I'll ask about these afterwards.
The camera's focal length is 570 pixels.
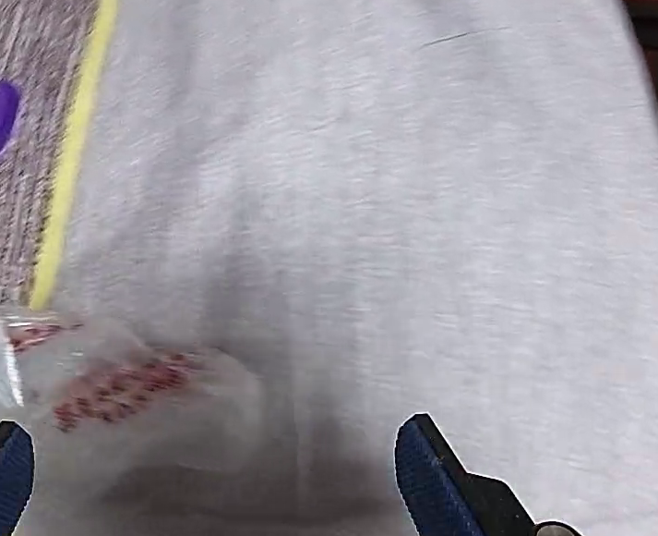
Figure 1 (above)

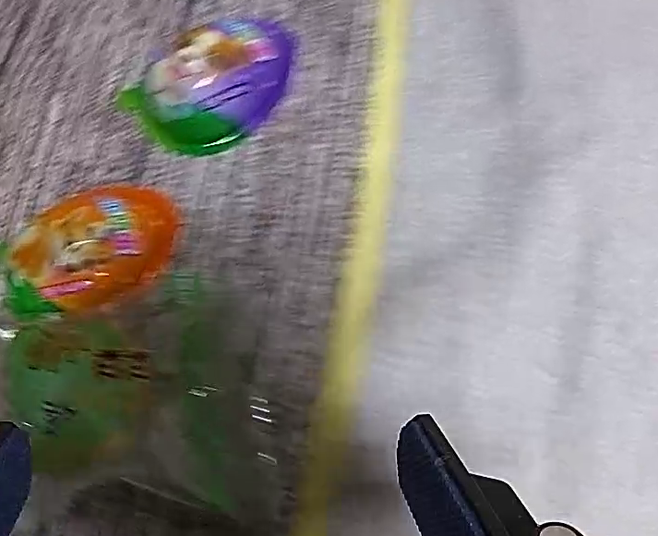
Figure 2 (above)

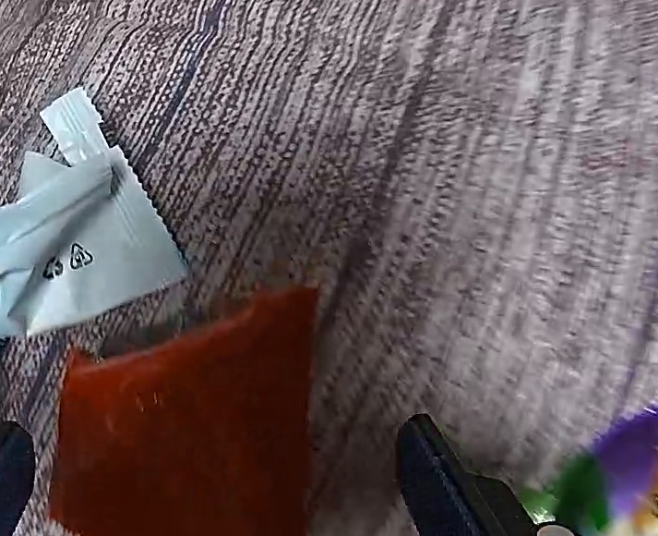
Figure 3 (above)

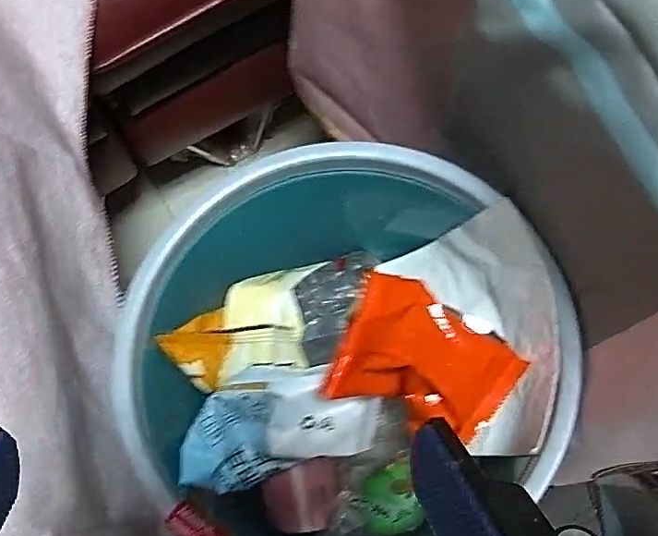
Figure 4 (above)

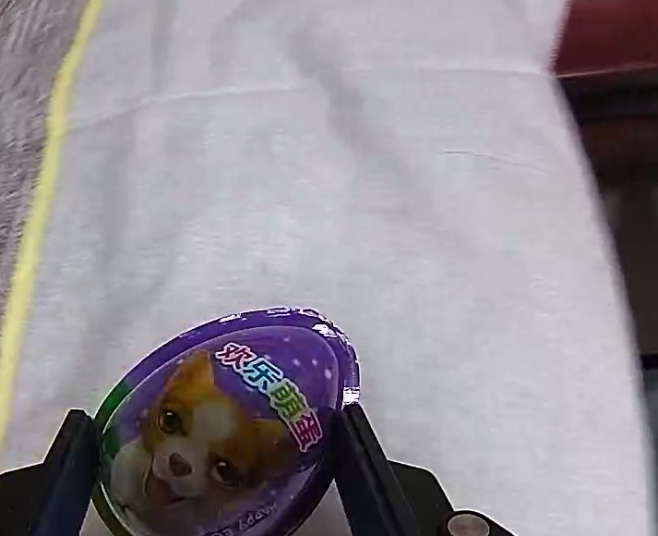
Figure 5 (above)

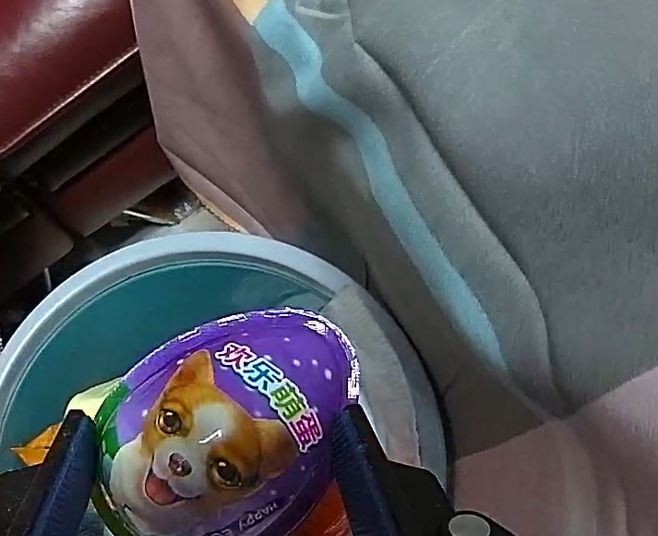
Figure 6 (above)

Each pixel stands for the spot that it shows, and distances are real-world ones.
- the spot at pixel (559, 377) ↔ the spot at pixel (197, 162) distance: 29 centimetres.
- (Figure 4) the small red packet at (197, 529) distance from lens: 23 centimetres.
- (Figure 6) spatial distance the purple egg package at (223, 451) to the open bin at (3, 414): 21 centimetres.
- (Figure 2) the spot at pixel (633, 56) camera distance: 21 centimetres.
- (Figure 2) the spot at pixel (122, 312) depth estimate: 17 centimetres.
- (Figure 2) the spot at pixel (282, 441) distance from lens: 17 centimetres.
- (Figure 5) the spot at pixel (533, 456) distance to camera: 18 centimetres.
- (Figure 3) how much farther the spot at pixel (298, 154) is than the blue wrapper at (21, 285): 3 centimetres.
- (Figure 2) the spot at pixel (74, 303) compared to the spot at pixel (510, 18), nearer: The spot at pixel (74, 303).
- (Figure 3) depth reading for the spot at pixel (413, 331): 15 centimetres.
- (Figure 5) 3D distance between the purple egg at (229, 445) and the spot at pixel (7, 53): 34 centimetres.
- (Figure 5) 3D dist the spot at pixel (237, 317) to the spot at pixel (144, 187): 15 centimetres.
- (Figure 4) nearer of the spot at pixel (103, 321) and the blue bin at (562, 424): The blue bin at (562, 424).
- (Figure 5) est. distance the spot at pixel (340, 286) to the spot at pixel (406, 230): 4 centimetres.
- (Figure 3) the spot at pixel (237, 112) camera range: 17 centimetres.
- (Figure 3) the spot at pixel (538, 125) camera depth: 16 centimetres.
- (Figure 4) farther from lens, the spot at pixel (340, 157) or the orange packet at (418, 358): The spot at pixel (340, 157).
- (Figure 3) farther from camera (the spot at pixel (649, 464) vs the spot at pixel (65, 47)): The spot at pixel (65, 47).
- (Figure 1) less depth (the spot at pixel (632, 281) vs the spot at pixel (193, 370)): The spot at pixel (193, 370).
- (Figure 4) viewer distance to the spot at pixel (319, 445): 25 centimetres.
